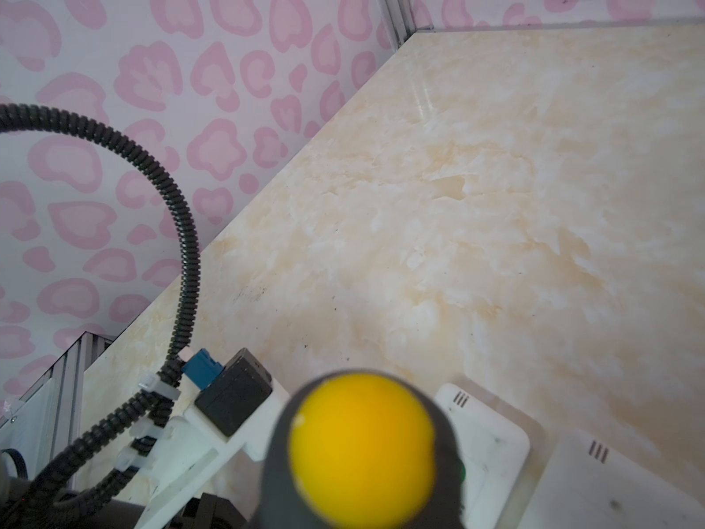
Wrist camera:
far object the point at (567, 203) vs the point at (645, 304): The point at (567, 203).
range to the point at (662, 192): 200 millimeters.
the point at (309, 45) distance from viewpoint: 480 millimeters.
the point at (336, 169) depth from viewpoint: 391 millimeters.
